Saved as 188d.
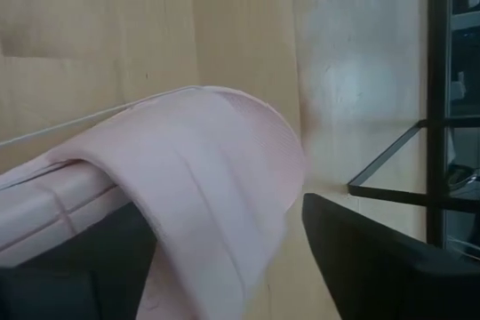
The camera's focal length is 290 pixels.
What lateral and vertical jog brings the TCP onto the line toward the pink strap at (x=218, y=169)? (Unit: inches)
0.3 in to the left and 0.5 in up in the gripper's own frame.
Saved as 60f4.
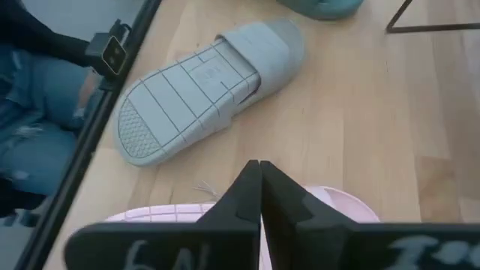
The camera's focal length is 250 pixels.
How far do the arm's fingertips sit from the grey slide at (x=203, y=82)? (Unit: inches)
I'd put it at 8.5 in.
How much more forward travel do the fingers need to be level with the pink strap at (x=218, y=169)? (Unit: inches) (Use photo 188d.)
Around 0.3 in forward.
